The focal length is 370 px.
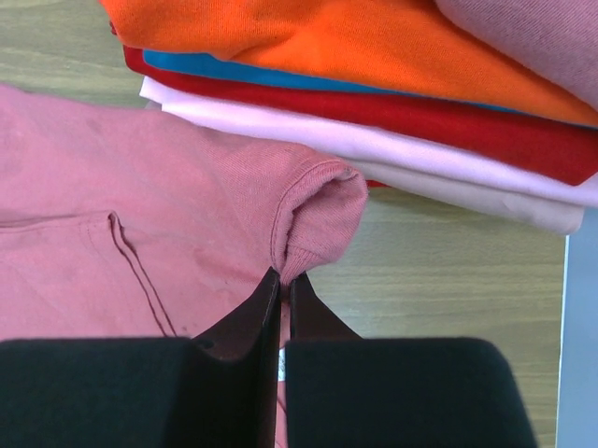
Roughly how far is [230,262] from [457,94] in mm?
156

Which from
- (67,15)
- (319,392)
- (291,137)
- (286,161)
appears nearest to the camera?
(319,392)

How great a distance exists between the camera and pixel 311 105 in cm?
16.1

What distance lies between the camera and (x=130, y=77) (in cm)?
24.1

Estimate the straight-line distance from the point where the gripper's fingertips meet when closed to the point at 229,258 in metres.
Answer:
0.086

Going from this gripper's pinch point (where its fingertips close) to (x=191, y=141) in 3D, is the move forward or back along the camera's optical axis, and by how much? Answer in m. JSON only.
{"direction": "forward", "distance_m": 0.041}

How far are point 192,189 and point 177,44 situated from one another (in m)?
0.097

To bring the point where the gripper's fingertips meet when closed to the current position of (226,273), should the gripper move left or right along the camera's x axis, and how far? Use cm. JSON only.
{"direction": "left", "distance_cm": 4.1}

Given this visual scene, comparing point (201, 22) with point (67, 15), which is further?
point (67, 15)

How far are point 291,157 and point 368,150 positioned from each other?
47 millimetres

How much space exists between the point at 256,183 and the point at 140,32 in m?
0.066

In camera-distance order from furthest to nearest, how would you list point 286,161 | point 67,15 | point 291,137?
point 67,15 → point 291,137 → point 286,161

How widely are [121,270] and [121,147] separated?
0.079m

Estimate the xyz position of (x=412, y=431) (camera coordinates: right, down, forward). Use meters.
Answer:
(0.009, 0.016, 0.029)

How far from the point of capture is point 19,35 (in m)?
0.235

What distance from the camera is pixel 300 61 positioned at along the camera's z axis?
5.26 inches

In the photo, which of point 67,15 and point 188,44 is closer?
point 188,44

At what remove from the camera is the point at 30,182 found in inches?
9.25

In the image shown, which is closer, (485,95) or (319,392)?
(319,392)

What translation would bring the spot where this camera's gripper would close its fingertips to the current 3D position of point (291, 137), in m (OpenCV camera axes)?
(0.001, -0.063, 0.030)

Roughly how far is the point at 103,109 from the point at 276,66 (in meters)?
0.149

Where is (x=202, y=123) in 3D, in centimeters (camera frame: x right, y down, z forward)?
(-5.1, -5.2, 18.7)

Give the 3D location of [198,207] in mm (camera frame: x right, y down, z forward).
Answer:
(-61, -11, 216)

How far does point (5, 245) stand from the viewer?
0.233 metres

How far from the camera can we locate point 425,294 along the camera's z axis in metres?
0.262

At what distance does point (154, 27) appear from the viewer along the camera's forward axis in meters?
0.116

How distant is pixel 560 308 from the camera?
27.1 centimetres
